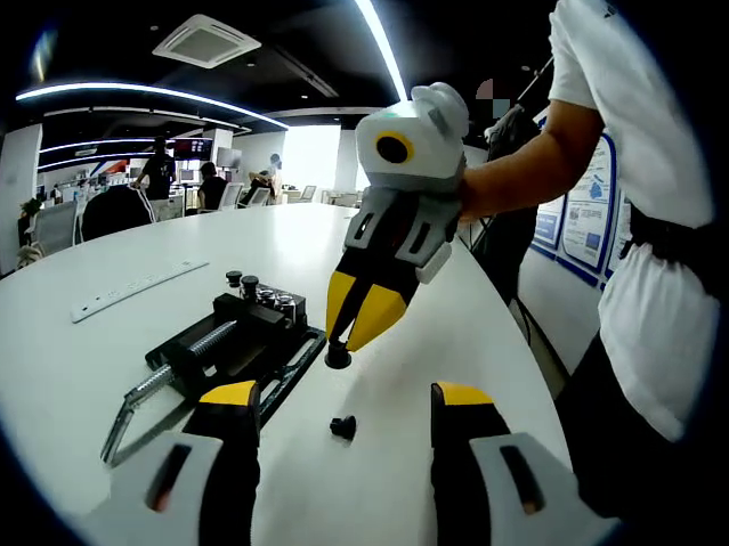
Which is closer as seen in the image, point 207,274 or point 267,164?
point 207,274

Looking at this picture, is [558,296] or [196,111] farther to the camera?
[196,111]

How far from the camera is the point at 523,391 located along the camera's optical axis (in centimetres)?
19.8

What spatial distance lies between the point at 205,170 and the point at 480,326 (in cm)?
316.1

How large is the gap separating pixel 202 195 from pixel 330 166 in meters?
3.605

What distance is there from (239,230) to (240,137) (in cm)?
682.7

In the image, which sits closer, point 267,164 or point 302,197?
point 302,197

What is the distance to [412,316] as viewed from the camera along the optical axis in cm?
33.5

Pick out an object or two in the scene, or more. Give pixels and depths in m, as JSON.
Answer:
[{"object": "stopper", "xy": [342, 428], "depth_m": 0.142}]

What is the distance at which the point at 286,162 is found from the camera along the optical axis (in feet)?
17.880

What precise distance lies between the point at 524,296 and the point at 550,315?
63.5 cm

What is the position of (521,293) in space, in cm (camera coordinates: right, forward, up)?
(192.3, 249.2, -24.1)

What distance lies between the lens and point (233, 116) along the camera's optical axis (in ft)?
14.550

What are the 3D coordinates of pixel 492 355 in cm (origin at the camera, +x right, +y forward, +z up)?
(16.2, 26.2, -10.2)

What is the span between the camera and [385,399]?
18.5 centimetres

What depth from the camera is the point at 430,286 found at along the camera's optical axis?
1.519 feet

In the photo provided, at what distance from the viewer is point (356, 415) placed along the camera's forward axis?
164 millimetres

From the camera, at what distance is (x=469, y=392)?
0.089 m
